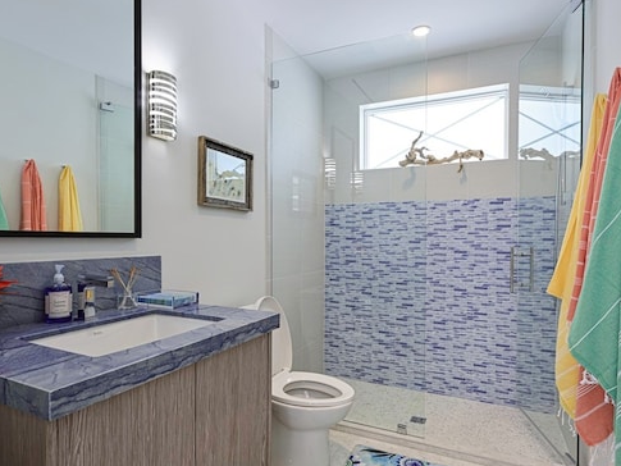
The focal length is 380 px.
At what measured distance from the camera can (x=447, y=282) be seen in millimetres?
2837

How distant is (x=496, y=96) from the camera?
110 inches

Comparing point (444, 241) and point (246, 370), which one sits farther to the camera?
point (444, 241)

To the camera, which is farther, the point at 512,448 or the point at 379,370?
the point at 379,370

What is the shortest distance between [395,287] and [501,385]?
1131 mm

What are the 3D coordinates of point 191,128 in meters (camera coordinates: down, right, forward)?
(-0.51, -0.58, 1.90)

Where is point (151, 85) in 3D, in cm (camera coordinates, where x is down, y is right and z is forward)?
(-63, -68, 169)

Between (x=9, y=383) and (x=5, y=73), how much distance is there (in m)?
0.96

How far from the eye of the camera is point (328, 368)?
2.77 meters

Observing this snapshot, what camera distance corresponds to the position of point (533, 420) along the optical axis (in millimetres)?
2313

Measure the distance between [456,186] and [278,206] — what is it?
1.33 meters

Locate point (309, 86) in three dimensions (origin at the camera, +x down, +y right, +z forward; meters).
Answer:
(-1.04, 0.00, 2.74)

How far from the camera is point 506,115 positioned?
108 inches

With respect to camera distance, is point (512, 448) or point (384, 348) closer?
point (512, 448)

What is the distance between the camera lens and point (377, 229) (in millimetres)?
2521

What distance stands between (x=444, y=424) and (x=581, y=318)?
5.30ft

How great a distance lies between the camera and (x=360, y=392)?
252cm

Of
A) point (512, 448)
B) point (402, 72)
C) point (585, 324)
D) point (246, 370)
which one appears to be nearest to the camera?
point (585, 324)

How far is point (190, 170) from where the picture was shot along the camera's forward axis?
1.90m

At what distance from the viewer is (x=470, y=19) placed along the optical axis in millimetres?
2368

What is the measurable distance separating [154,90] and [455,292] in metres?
2.34

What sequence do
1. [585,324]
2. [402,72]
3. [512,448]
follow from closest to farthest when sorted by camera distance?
[585,324] < [512,448] < [402,72]

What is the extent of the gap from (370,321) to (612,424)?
1.51m
